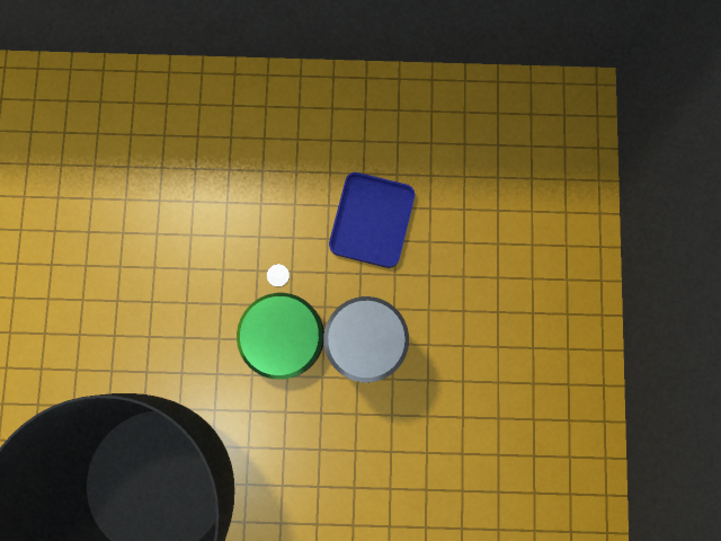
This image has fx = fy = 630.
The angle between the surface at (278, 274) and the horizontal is 0°.
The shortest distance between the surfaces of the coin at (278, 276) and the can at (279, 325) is 0.4 in.
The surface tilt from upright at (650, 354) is 0°.
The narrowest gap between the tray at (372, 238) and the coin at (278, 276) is 1.9 in.
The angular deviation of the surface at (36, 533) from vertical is 7°.
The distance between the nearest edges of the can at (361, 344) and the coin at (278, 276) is 2.6 in.
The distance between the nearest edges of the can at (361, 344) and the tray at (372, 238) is 1.7 in.
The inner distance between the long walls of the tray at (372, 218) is 2.8 in.
